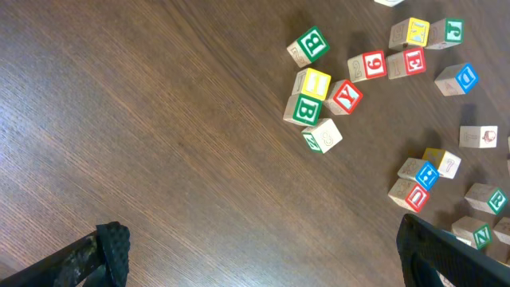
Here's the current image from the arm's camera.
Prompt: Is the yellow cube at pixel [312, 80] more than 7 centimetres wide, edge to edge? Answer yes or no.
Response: No.

